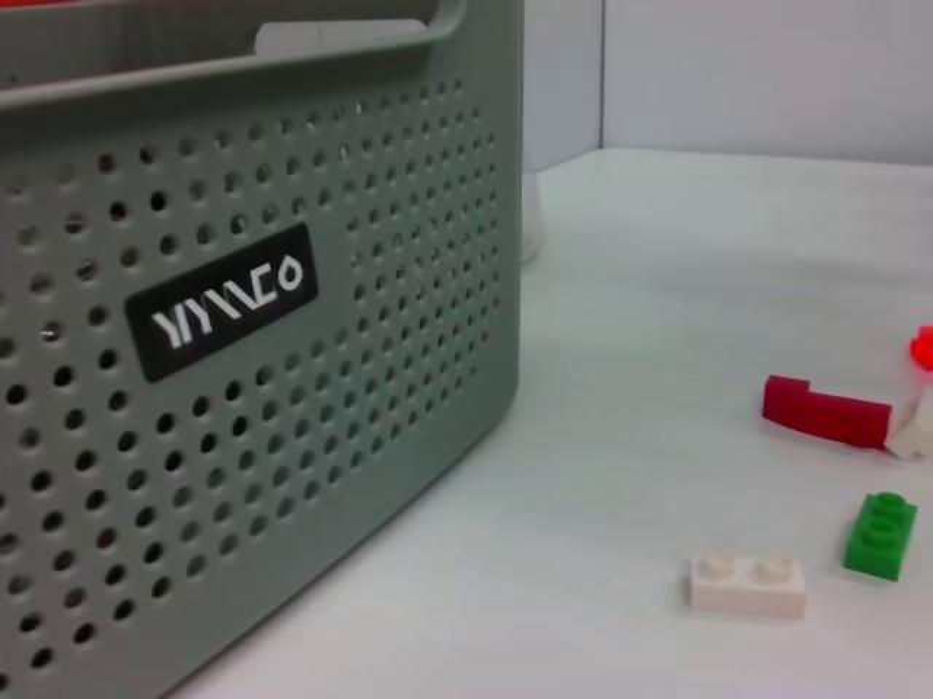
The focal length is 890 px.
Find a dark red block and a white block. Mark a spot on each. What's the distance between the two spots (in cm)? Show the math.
Dark red block: pixel (827, 412), depth ≈ 34.9 cm
White block: pixel (747, 584), depth ≈ 25.9 cm
Gap across the image ≈ 7.5 cm
Depth gap = 34.9 - 25.9 = 9.0 cm
Distance = √(gap across the image² + depth gap²) = √(7.5² + 9.0²) = 11.7 cm
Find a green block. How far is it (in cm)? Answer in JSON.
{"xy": [882, 535], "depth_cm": 27.2}
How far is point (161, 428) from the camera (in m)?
0.211
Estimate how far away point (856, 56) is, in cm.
77.9
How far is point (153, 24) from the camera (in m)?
0.445
